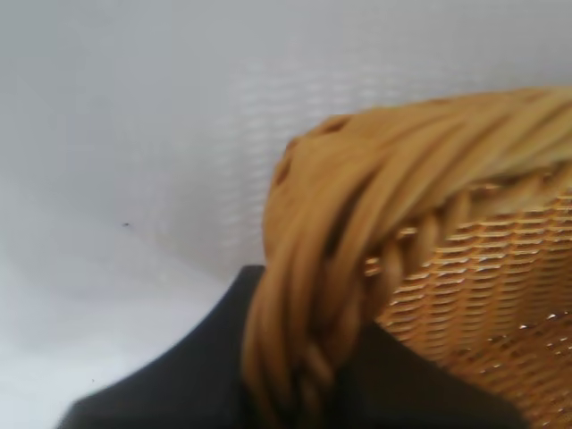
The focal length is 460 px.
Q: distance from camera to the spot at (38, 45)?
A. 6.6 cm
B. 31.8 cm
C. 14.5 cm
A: C
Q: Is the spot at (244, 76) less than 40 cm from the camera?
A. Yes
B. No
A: A
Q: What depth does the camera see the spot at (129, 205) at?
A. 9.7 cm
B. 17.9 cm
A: B
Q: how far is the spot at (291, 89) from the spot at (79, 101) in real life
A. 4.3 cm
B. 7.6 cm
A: B
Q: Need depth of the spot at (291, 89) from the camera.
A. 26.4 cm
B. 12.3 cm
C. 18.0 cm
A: C
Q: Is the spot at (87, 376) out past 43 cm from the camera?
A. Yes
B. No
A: B
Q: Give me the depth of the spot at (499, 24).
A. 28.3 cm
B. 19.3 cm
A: B
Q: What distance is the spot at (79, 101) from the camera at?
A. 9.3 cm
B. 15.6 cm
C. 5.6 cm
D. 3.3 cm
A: B
